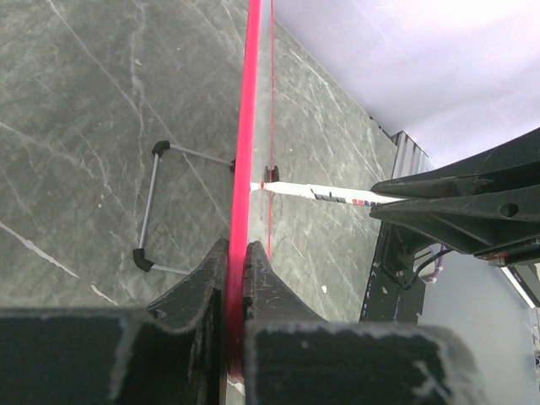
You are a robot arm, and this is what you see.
deeper of point <163, 216> and point <178, 109>	point <178, 109>
point <132, 116> distance to camera	419 millimeters
depth gap point <83, 208> vs point <202, 309>	265 millimeters
point <160, 35> range from camera	498 millimeters
sensor-to-point <517, 279> distance	871 millimeters
